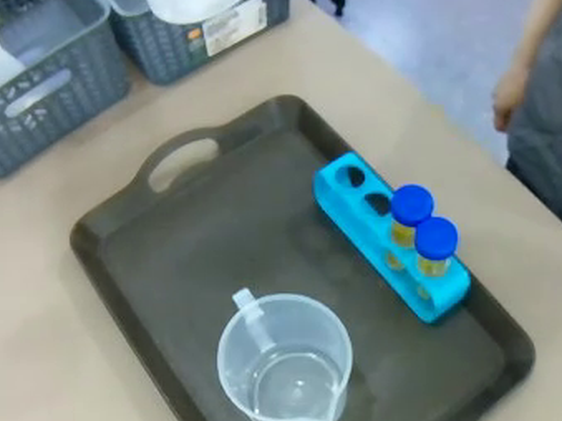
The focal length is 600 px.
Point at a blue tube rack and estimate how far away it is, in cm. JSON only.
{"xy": [350, 191], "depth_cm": 53.9}
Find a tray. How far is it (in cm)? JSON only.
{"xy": [166, 256], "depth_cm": 58.0}
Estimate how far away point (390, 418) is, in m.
0.516
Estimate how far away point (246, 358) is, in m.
0.478
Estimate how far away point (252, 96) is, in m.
0.663
